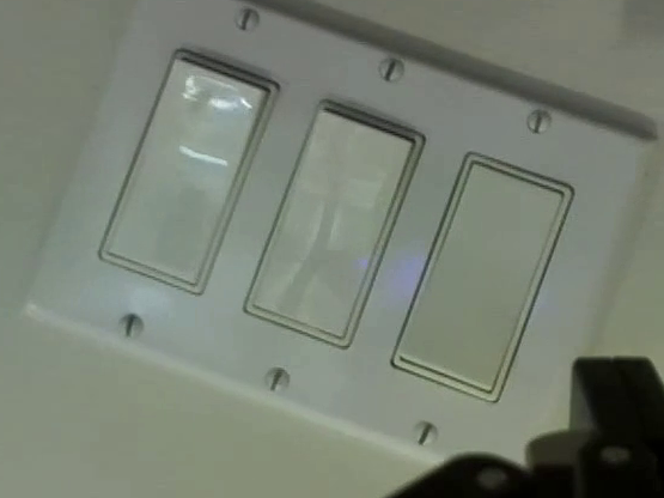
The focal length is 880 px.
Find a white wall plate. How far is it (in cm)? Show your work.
Position in the image: (351, 205)
Endpoints: (91, 133), (603, 310)
Apparent size = sqrt((603 - 91)**2 + (310 - 133)**2) = 542 px
Real size ~ 16.4 cm
Depth = focal length * real size / apparent size = 880 * 16.4 / 542 = 26.6 cm
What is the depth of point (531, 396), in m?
0.26
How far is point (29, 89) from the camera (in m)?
0.27
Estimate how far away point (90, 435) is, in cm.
26.8
